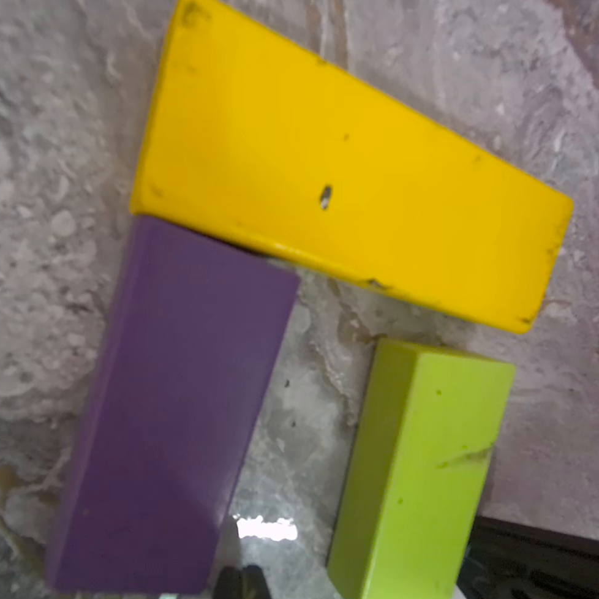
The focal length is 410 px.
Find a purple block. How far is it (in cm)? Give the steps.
Location: (203, 300)
Edges: (124, 592), (219, 241)
Apparent size = sqrt((219 - 124)^2 + (592 - 241)^2) = 364 px
Physical size: about 5.9 cm
Depth = focal length * physical size / apparent size = 410 * 5.9 / 364 = 6.6 cm
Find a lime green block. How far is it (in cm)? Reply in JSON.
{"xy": [436, 397], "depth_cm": 8.9}
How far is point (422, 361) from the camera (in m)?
0.086
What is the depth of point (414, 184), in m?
0.075
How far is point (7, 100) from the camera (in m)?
0.065
